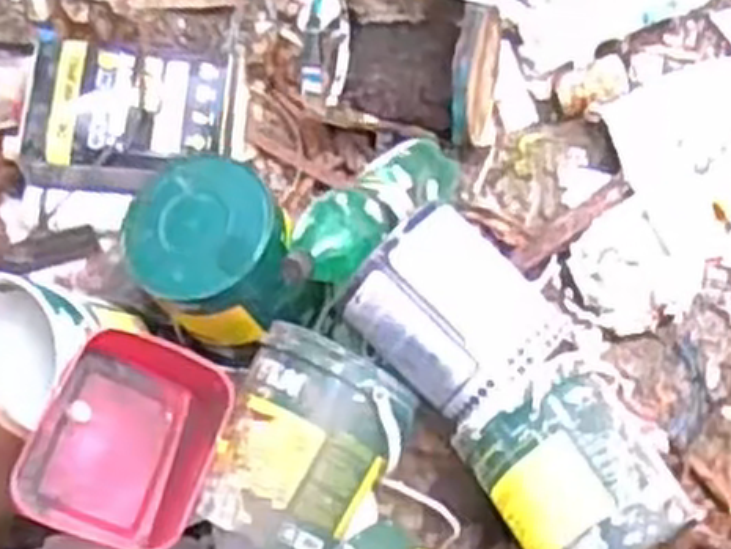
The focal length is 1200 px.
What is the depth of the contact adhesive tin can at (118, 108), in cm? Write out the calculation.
Endpoints: (21, 120), (246, 119)
Actual span ≈ 26.7 cm
Apparent span = √((246 − 21)² + (120 − 119)²) = 225 px
Depth = focal length × actual span / apparent span = 1200 × 26.7 / 225 = 142.4 cm
